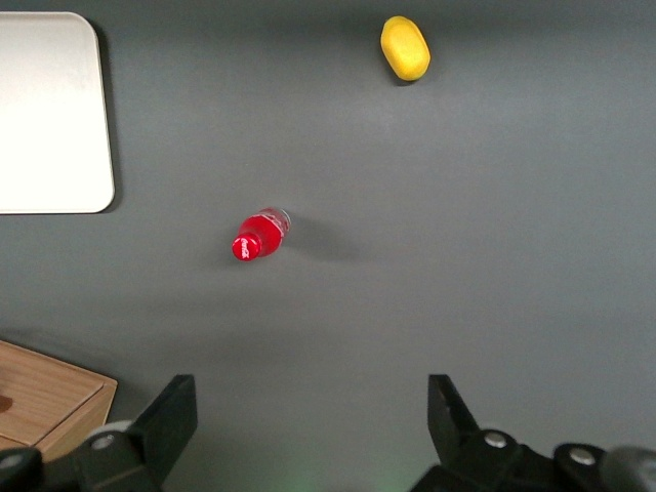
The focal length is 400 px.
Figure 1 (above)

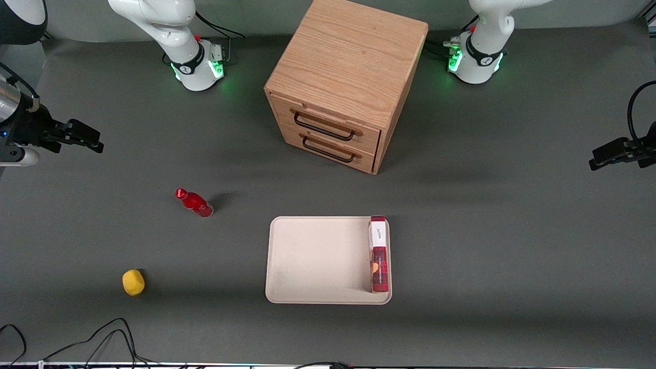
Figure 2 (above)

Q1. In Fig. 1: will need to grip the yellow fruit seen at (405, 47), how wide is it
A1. Approximately 0.055 metres.

